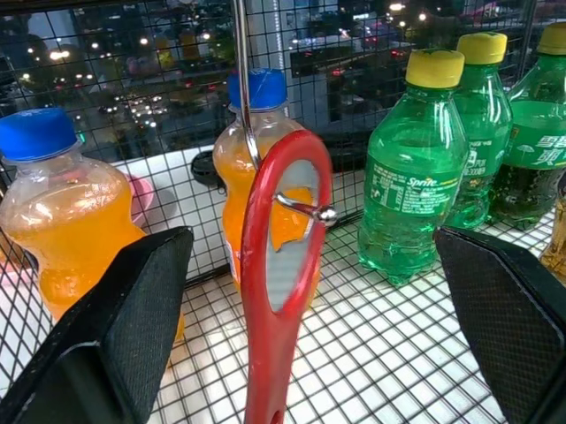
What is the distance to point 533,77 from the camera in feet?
0.906

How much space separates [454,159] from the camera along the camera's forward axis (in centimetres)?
21.6

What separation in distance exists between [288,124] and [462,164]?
0.381 ft

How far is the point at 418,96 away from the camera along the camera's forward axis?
0.211 metres

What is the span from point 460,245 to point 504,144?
0.717 ft

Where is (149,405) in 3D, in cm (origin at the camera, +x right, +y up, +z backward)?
(-2.7, -3.9, -7.0)

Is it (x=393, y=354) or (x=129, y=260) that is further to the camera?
(x=393, y=354)

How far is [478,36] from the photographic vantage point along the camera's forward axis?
24.3 cm

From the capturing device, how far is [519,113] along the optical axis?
0.911 feet

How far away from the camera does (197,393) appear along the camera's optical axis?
0.213 meters

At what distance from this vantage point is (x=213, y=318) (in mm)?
263

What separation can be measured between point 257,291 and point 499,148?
0.255 meters

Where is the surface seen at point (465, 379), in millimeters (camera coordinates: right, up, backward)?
(106, -98, -202)

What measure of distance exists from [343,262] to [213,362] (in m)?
0.133

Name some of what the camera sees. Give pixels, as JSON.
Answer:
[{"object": "red bottle opener", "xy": [275, 266]}]

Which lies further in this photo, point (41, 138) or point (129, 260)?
point (41, 138)

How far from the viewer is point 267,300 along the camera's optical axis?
8.2 centimetres

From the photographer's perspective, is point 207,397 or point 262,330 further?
point 207,397
